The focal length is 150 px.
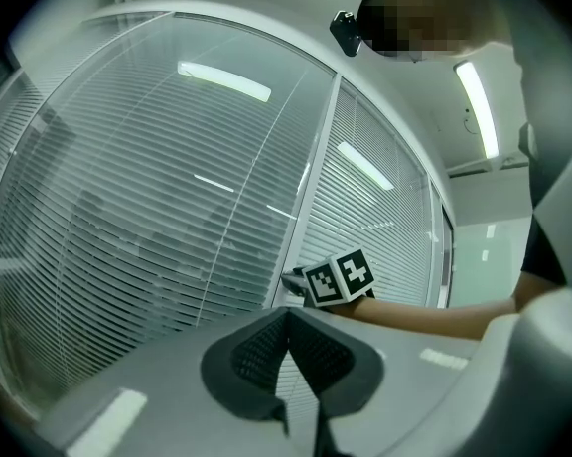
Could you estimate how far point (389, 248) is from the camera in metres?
0.617

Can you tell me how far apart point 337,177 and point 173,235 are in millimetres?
545

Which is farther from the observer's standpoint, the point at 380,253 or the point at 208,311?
the point at 380,253

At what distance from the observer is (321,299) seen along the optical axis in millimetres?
203

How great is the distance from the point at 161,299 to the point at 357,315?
15.29 inches

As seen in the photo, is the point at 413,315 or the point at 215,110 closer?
the point at 413,315

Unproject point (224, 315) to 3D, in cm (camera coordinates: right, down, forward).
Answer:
(-14.8, 20.6, 31.2)

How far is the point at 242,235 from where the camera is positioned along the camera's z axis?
0.359m

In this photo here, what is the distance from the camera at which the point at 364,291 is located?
0.178 metres

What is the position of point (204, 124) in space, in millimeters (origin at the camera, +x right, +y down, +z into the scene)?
(-227, -290, 344)

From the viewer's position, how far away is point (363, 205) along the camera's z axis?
22.69 inches

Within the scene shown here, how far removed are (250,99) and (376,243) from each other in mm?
729

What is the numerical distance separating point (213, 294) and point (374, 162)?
2.842 feet

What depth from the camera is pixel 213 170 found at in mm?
345

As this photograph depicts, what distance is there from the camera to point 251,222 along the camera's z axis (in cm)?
37.3

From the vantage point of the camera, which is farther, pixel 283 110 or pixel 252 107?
pixel 283 110

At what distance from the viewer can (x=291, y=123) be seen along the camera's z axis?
0.466m

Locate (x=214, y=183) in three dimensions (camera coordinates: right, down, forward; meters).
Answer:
(-0.174, -0.112, 0.345)

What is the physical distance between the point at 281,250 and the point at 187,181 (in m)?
0.293

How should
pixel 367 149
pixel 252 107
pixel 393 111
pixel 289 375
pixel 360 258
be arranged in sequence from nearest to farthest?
pixel 360 258 → pixel 289 375 → pixel 252 107 → pixel 367 149 → pixel 393 111

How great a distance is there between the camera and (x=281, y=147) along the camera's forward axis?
43.6cm

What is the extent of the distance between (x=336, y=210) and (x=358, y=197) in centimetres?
15.0

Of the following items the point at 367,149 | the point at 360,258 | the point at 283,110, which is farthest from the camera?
the point at 367,149
